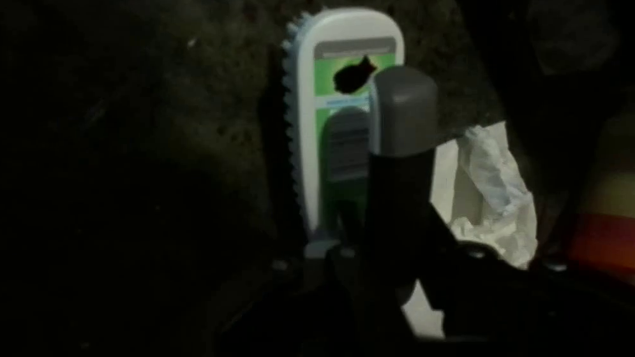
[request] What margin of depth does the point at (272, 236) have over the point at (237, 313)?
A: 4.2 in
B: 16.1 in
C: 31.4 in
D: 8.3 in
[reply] A
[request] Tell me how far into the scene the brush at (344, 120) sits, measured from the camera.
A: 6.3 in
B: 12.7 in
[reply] A
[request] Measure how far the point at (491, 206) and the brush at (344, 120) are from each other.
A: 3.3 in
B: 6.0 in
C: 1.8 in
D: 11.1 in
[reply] B
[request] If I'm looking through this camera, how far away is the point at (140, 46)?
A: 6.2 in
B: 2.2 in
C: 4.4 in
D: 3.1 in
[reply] A
